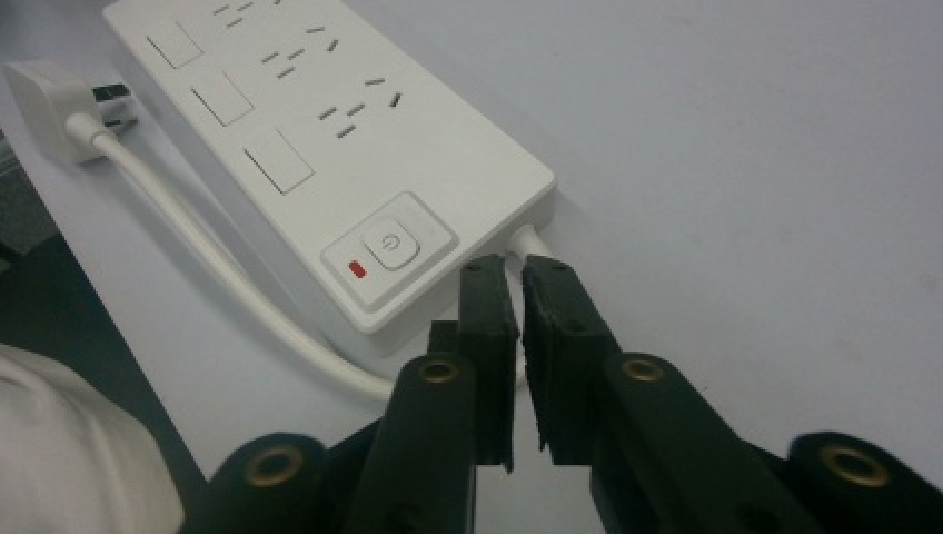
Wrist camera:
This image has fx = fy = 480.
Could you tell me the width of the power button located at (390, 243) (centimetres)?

My estimate is 1.3 centimetres.

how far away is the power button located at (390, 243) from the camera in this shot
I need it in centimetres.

Looks like 15.6 centimetres.

